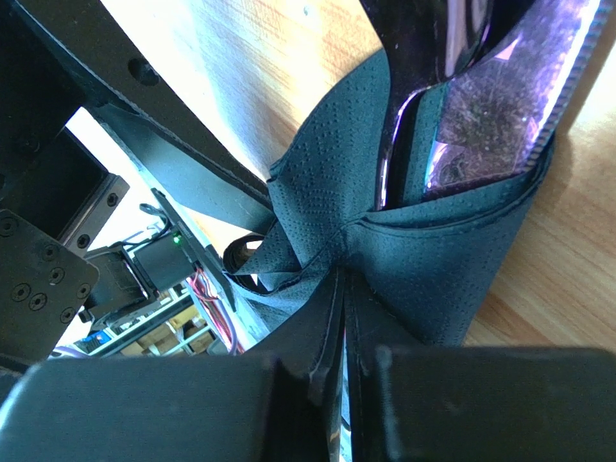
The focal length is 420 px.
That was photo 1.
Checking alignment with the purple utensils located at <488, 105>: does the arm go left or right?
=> right
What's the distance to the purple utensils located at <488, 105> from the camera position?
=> 0.07 m
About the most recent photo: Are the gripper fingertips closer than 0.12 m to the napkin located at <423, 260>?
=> yes
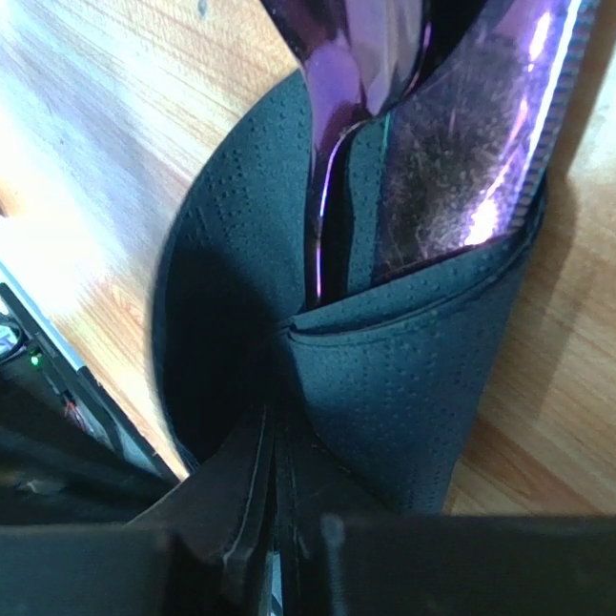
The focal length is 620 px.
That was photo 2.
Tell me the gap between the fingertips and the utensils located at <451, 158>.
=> 0.09 m
